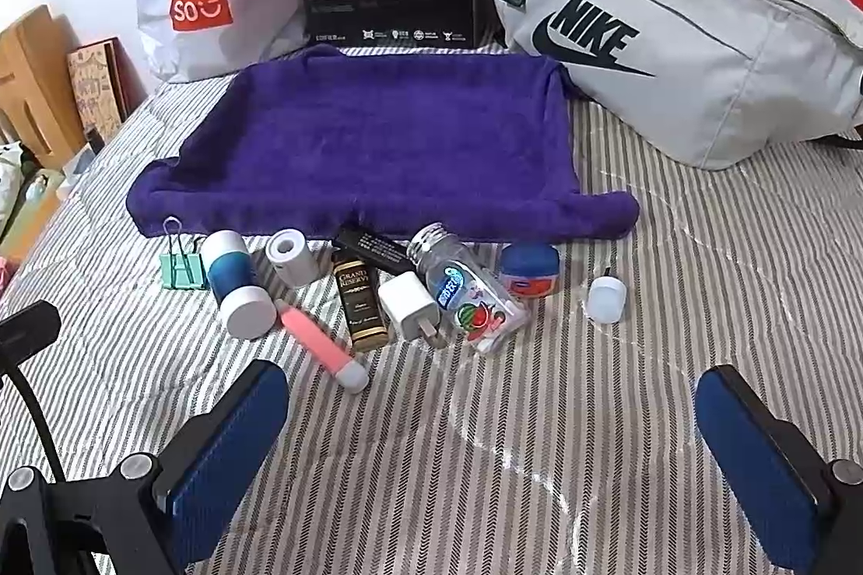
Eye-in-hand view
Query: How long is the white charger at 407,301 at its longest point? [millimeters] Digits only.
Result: 49
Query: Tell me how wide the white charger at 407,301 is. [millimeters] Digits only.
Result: 28
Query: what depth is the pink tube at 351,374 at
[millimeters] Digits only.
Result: 253
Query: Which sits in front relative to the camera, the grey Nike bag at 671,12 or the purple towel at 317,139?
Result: grey Nike bag
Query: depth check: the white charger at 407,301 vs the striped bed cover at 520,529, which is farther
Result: white charger
